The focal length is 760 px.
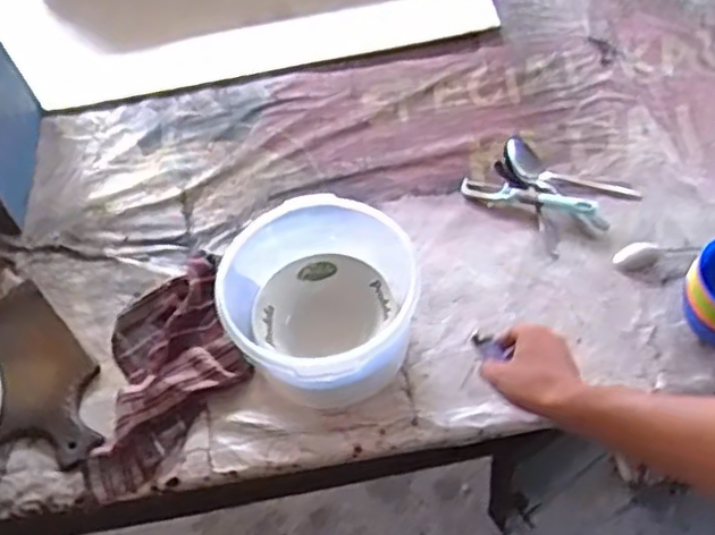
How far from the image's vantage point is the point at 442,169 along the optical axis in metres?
1.048

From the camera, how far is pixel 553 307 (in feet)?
3.004

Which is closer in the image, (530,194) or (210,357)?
(210,357)

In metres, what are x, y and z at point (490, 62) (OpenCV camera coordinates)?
(0.203, -0.312, 1.152)

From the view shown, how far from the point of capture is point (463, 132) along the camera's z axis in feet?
3.574

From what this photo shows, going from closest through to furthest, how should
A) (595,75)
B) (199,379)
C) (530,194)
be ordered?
(199,379) < (530,194) < (595,75)

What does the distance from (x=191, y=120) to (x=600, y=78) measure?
61.1 centimetres

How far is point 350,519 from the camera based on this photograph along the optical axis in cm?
152.1

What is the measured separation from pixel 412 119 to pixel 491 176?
0.545 feet

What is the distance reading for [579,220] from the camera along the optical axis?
976 millimetres

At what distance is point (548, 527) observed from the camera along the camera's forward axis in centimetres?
154.4

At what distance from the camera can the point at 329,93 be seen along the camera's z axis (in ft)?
3.771

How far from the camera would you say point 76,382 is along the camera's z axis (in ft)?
2.926

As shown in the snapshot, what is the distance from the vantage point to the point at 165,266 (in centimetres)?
98.6

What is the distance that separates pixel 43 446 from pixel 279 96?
59.4cm

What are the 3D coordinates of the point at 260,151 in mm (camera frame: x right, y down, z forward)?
(-140, -168, 1091)

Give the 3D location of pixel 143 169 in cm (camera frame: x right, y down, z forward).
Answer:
(-31.0, -14.2, 109.7)

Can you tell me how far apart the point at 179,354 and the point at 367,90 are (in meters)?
0.504

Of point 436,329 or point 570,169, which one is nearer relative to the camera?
point 436,329

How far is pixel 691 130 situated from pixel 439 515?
2.997 ft

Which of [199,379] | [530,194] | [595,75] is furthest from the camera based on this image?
[595,75]

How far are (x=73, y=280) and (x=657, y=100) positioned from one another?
2.777 ft

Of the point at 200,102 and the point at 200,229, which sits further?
the point at 200,102
